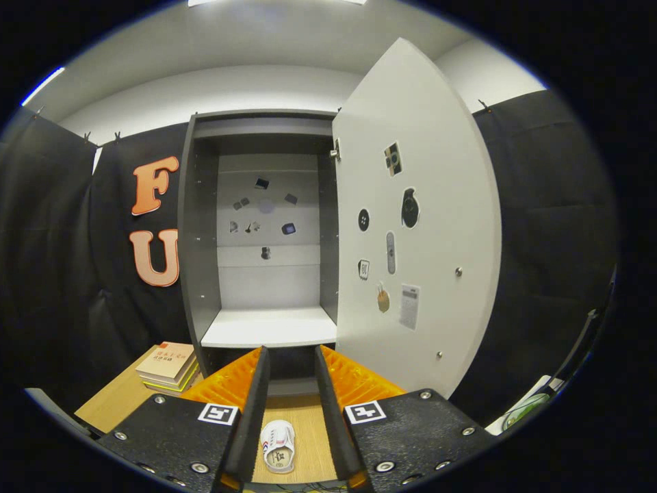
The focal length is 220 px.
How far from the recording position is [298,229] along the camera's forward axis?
0.761 metres

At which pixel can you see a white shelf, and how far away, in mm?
(269,326), 535 mm

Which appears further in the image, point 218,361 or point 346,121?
point 218,361

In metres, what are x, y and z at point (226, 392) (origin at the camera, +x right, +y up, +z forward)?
(-0.046, -0.081, 0.077)

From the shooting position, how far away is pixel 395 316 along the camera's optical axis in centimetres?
26.7

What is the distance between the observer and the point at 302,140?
1.792 ft

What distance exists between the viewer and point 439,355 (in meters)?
0.178

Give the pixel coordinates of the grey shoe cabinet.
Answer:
[195,226]

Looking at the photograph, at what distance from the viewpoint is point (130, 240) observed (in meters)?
0.706

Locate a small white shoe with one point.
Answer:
[278,446]

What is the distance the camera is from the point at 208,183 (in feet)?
1.762

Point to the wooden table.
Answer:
[305, 425]

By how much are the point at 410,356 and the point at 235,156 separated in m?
0.816

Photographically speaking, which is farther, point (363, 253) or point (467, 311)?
point (363, 253)

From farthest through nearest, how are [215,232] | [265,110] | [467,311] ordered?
[215,232] → [265,110] → [467,311]

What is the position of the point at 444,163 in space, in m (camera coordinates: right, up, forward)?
(0.113, 0.089, 0.180)

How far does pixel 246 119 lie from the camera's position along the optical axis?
435 mm

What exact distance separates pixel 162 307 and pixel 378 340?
928 mm

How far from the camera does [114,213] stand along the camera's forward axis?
675mm

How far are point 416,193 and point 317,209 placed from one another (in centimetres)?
57.3

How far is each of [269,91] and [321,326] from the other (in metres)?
1.386
